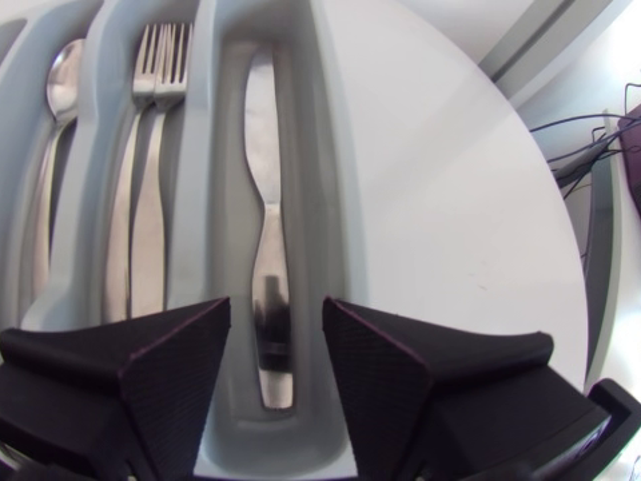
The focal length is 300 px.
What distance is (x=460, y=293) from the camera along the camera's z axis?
7.15 inches

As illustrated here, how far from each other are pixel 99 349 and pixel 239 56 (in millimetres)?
197

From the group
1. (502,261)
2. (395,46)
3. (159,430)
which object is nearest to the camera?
(159,430)

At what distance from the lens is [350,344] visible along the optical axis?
10.1 cm

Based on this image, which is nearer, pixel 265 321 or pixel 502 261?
pixel 265 321

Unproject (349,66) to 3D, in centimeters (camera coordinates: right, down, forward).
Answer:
(2.6, -13.4, 20.7)

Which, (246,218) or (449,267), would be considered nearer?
(246,218)

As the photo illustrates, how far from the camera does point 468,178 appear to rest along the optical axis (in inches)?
8.23

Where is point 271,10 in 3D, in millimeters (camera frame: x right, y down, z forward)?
(-26, -144, 149)

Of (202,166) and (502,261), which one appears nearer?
(202,166)

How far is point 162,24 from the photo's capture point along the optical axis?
0.142 metres

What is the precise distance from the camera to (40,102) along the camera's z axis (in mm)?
120

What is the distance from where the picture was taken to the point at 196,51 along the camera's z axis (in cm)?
12.2

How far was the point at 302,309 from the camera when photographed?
0.491 ft

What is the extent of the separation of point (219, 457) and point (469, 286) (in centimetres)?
17.4

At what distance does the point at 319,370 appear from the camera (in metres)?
0.140

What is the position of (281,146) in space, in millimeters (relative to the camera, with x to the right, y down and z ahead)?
(-21, -52, 162)

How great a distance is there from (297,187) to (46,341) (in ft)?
0.435

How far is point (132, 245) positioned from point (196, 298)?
0.050m

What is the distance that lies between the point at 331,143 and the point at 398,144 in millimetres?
94

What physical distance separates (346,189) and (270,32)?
5.27 inches

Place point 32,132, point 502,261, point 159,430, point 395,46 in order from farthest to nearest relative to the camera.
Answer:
point 395,46, point 502,261, point 32,132, point 159,430

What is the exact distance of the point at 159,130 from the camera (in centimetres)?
14.1
